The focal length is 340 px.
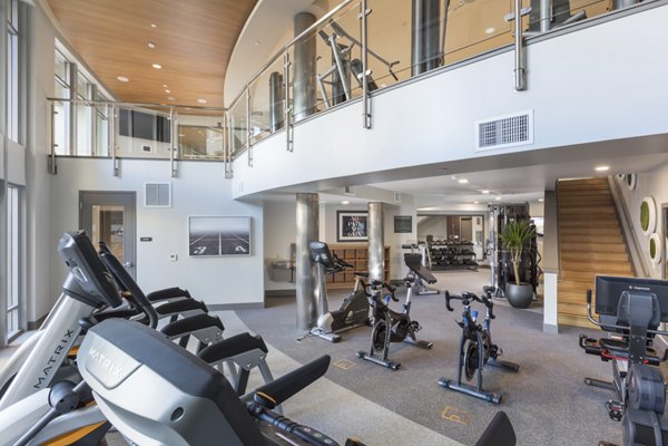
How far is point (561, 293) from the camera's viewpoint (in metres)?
5.82

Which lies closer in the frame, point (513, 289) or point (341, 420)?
point (341, 420)

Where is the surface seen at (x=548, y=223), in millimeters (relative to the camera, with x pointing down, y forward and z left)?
(9, 5676, -3587)

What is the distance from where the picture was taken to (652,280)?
2.56m

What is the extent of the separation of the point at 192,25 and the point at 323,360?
684cm

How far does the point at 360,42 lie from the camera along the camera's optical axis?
133 inches

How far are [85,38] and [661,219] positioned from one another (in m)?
10.3

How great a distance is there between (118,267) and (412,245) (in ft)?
26.1

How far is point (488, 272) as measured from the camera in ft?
38.8

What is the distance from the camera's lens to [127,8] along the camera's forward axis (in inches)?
223

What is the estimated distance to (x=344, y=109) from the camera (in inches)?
129

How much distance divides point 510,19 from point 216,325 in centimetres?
324

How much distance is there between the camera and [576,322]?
5.55 meters

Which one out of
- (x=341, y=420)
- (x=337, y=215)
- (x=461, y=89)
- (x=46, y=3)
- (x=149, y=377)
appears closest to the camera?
(x=149, y=377)

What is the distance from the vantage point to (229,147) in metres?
6.59

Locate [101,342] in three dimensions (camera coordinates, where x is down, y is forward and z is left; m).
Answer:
(0.24, 0.69, 0.47)

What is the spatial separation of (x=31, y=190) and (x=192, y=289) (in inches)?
114

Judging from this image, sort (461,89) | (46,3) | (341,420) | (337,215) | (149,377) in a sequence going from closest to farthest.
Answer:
(149,377)
(461,89)
(341,420)
(46,3)
(337,215)

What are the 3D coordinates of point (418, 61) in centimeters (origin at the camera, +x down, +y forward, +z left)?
(-141, 297, -74)

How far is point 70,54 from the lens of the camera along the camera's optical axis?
7.05 meters

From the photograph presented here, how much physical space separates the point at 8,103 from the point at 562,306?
9.11 metres

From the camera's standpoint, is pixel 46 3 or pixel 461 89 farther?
pixel 46 3
